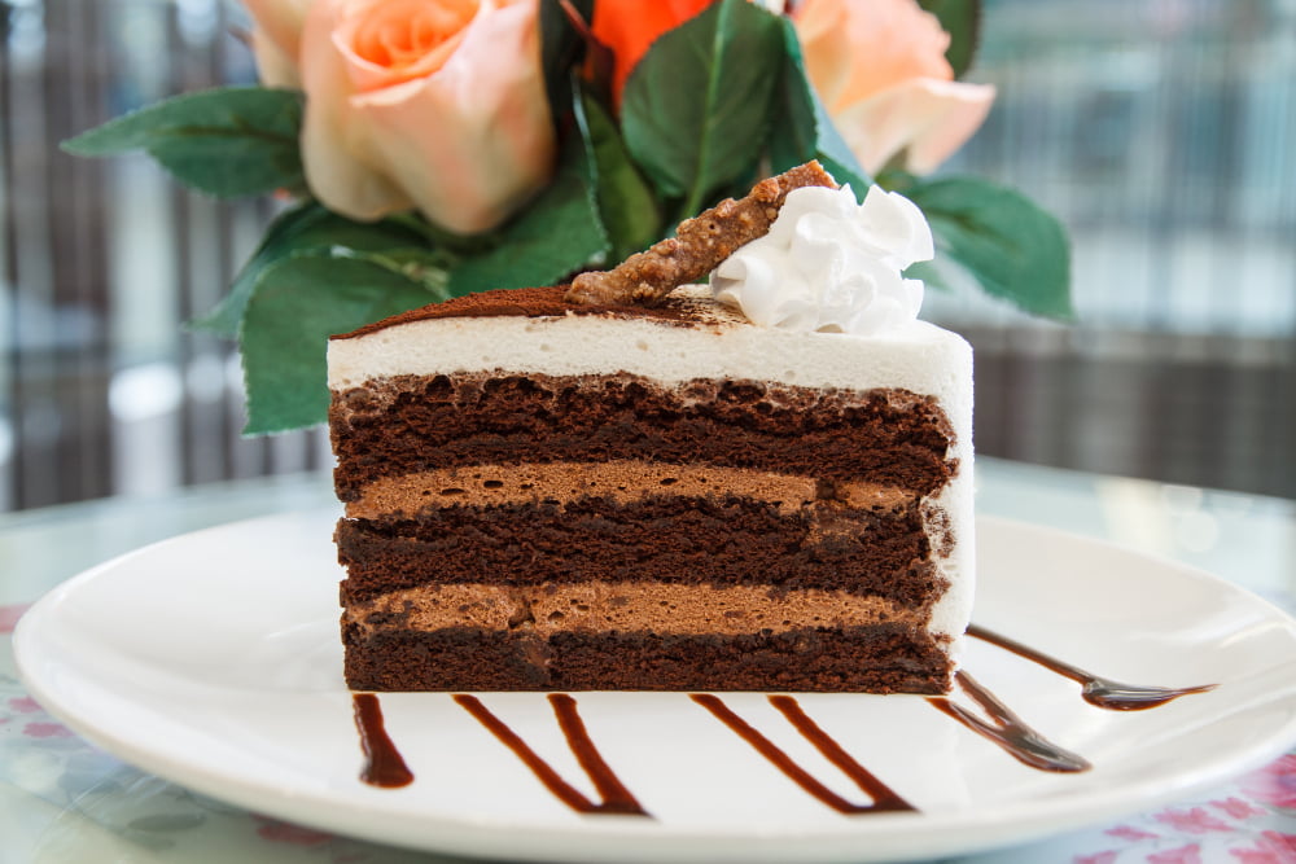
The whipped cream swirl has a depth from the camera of 28.8 cm.
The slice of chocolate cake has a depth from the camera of 30.3 cm.
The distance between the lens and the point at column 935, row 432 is 29.5 cm.
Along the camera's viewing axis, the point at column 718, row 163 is 31.6 cm out.
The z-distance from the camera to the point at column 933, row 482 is 29.8 cm.
